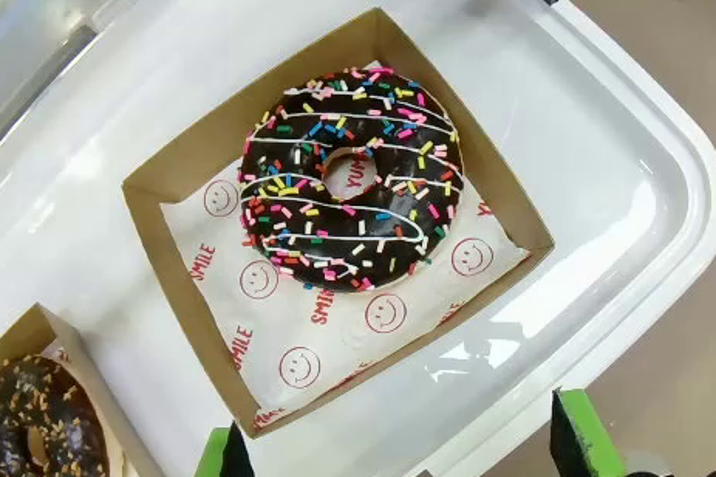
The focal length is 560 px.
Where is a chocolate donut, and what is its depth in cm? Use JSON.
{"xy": [358, 242], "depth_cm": 20.9}
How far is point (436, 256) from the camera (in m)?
0.243
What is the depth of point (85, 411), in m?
0.230
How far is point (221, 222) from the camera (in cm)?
26.2
